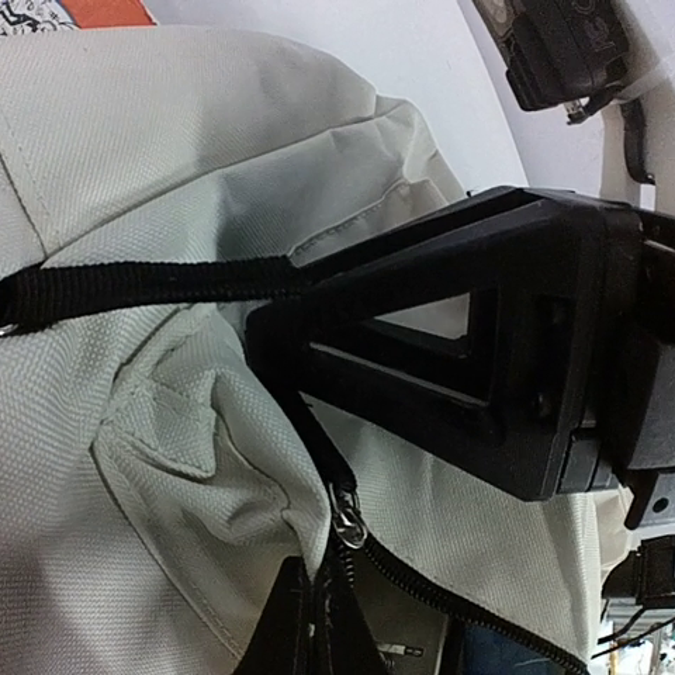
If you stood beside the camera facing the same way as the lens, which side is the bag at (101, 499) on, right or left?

Left

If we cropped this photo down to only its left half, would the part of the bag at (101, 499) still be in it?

Yes

